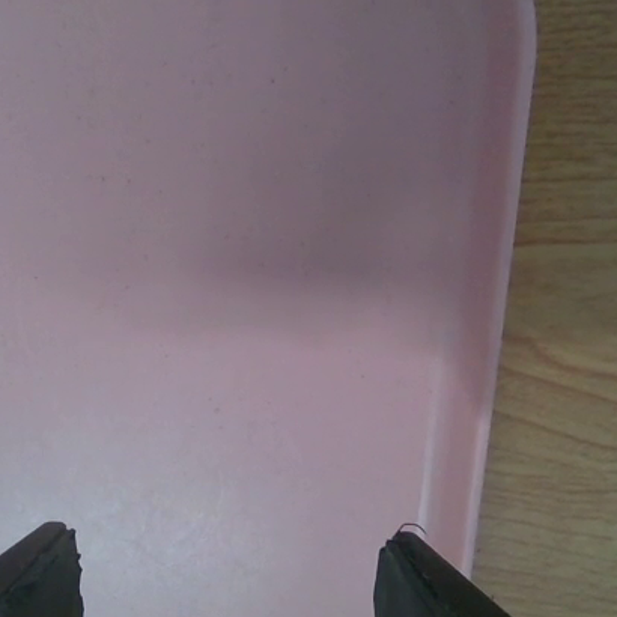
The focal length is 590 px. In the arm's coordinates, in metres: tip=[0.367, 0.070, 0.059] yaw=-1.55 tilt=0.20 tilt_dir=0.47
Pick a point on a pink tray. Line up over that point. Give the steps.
Pink tray: at (197, 294)
Spot straight below the gripper: (252, 445)
Error right in the picture ≈ -0.012 m
Error up in the picture ≈ 0.035 m
Picture right, in the arm's axes = (cos(yaw), sin(yaw)) = (cos(-1.55), sin(-1.55)) = (0.021, -1.000)
Picture up, in the arm's axes = (-sin(yaw), cos(yaw)) = (1.000, 0.021)
Move = error right × picture right + error up × picture up = -0.012 × (0.021, -1.000) + 0.035 × (1.000, 0.021) = (0.035, 0.013) m
New position = tip + move = (0.367, 0.070) + (0.035, 0.013) = (0.402, 0.083) m
Distance to move = √(0.035² + 0.013²) = 0.037 m
Already lined up (within 0.02 m)? 0.037 ≥ 0.02, so no
